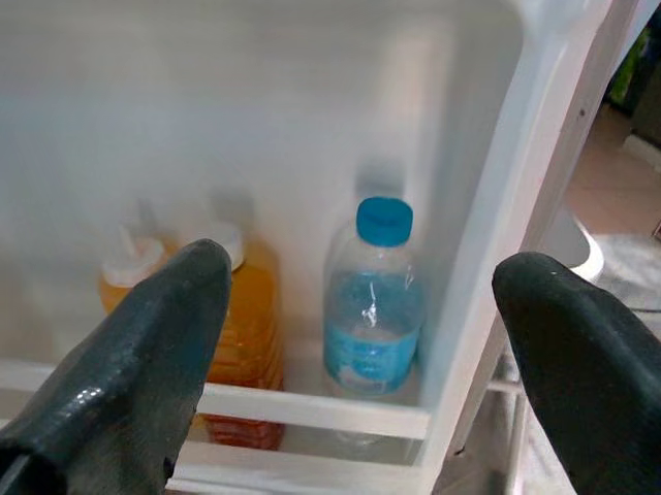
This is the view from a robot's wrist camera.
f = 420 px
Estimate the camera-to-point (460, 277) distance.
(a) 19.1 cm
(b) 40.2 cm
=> a
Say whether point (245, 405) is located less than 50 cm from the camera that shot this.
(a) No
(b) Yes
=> b
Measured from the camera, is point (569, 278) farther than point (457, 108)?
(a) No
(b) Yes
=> a
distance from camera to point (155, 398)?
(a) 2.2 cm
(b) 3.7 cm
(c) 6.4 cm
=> c
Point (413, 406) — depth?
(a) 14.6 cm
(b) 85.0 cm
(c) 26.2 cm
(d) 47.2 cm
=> c
